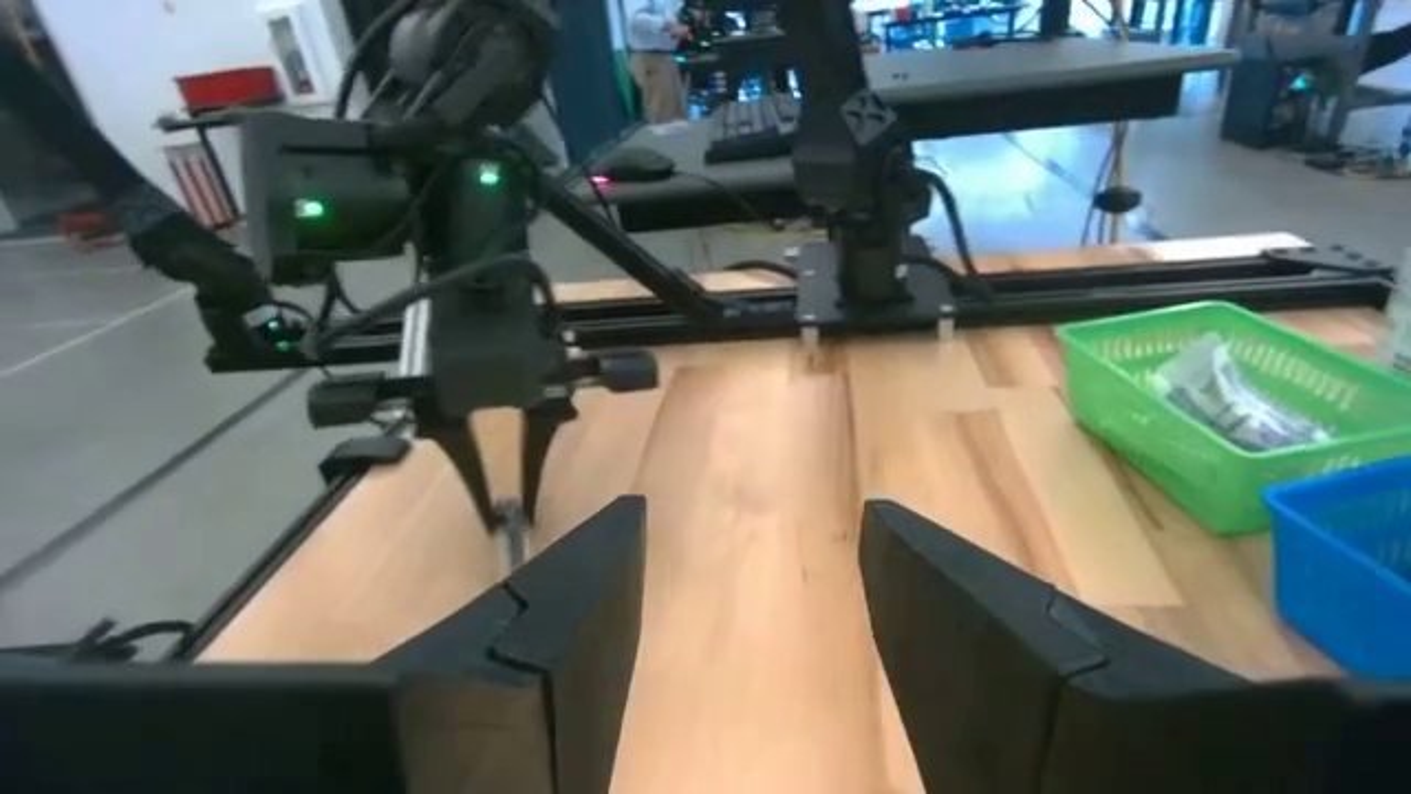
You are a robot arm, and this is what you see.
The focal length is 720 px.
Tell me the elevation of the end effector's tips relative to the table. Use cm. 18.2 cm
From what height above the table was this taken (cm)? 25.2 cm
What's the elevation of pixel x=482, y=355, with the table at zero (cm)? 12.4 cm
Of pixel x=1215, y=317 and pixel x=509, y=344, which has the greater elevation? pixel x=509, y=344
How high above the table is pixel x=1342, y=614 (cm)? 2.8 cm
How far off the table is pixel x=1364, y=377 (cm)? 5.2 cm
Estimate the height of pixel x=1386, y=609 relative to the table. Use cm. 4.4 cm
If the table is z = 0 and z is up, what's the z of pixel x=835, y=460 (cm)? 0.0 cm
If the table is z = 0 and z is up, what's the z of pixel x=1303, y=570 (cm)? 3.6 cm
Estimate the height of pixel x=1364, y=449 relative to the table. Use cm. 5.0 cm
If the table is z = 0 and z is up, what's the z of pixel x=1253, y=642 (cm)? 0.0 cm
